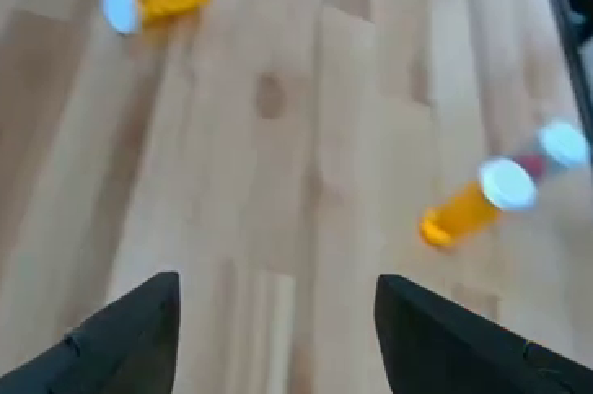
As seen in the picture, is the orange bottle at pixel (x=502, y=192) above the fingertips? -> yes
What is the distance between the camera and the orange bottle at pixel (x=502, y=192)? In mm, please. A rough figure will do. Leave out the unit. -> 256
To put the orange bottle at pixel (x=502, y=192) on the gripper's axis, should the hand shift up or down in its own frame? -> down
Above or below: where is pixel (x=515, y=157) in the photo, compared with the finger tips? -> above
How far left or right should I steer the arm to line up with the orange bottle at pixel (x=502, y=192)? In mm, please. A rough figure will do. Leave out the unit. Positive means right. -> 117
